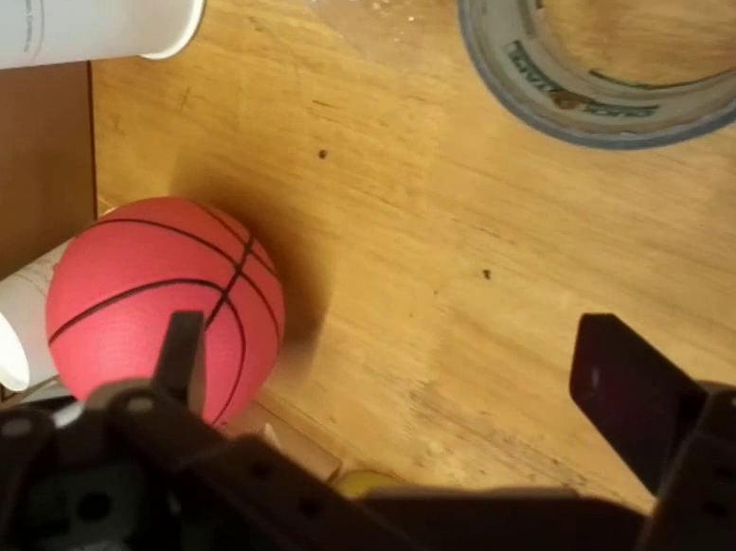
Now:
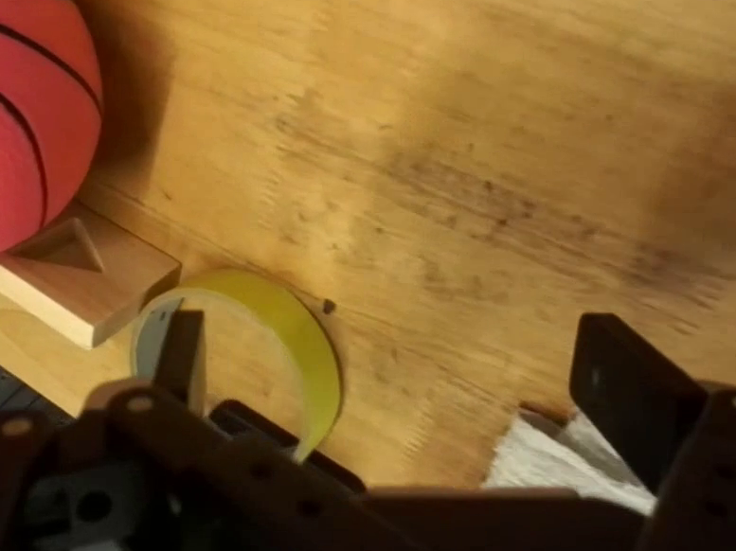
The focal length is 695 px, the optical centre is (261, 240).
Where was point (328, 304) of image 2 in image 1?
hidden
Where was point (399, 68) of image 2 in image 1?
[491, 383]
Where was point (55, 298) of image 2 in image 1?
hidden
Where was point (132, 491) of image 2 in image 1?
on the gripper
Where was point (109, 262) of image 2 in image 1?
hidden
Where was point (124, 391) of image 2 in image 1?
on the gripper
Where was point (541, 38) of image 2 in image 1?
hidden
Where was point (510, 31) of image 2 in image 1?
[561, 380]
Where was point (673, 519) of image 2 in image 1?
on the gripper
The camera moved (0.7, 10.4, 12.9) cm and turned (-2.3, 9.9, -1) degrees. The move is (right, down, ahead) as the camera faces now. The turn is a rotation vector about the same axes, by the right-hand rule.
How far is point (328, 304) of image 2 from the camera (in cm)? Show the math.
In image 1: hidden, so can't triangulate
Estimated depth ≈ 25.3 cm
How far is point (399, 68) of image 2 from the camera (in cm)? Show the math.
In image 1: (491, 383)
Lens distortion: small
Corrected for the turn = (491, 383) rotated by (2.3, -9.9, 1) degrees = (360, 352)
Parallax in y = 352 - 68 = 284 px
Pixels from centre = 352 - 240 = 112 px
Depth = (focal length · move down - pixels from centre · move ahead) / parallax = (695 · 10.4 - 112 · 12.9) / 284 = (7228 - 1444.8) / 284 = 5783.2 / 284 = 20.4 cm
